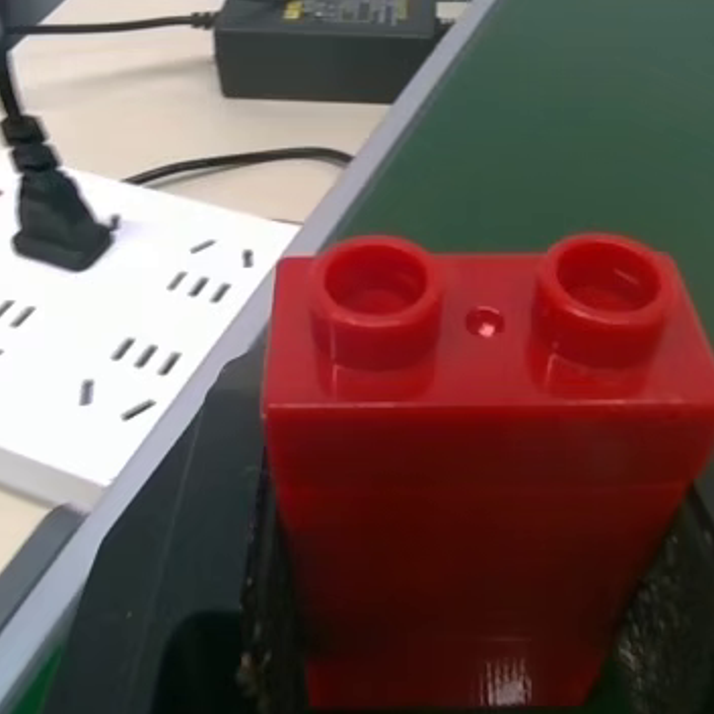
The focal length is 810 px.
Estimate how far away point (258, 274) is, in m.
0.225
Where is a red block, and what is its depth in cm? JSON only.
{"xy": [493, 424], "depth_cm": 6.1}
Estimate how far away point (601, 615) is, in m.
0.077
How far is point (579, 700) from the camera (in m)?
0.081
